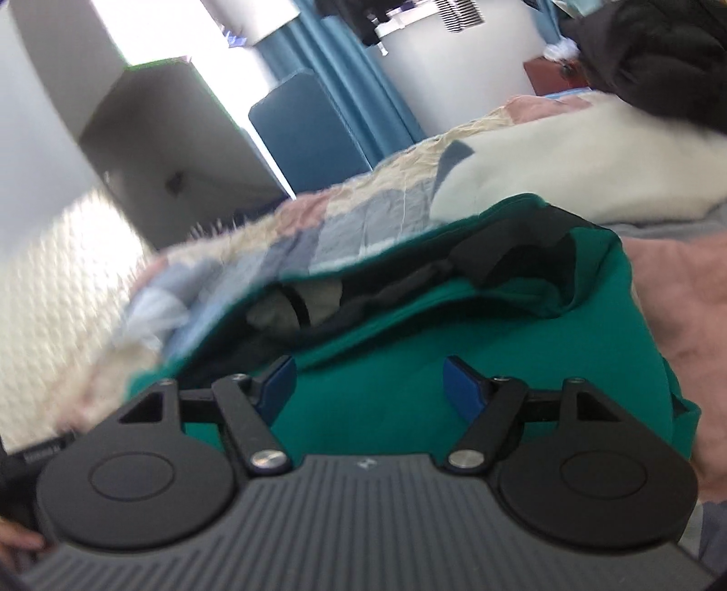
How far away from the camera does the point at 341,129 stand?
50.25 inches

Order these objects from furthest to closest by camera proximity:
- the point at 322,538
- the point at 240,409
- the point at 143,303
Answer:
the point at 143,303 > the point at 240,409 > the point at 322,538

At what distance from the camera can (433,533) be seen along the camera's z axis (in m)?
0.040

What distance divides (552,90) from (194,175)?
2.067m

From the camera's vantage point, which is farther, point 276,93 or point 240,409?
point 276,93

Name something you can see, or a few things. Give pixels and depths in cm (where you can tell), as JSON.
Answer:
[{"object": "white pillow", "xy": [580, 169], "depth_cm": 30.0}, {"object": "blue chair", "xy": [304, 132], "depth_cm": 130.6}, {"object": "black jacket", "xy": [659, 59]}, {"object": "quilt", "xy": [354, 223], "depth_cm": 62.9}]

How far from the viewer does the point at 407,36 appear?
169.1 cm

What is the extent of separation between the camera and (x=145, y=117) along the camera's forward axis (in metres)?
1.208

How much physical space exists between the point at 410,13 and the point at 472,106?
766mm

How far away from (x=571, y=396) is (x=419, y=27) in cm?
230.3

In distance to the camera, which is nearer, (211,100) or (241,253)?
(241,253)

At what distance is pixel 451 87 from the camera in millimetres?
1903

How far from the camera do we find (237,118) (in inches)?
51.02

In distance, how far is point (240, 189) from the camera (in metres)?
1.505

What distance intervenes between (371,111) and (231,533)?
2.231 meters

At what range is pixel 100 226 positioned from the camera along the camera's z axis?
3.269 feet

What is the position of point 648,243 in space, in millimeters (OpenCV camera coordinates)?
(233, -36, 206)

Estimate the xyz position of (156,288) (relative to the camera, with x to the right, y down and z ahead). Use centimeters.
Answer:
(-53.0, 0.4, 72.3)
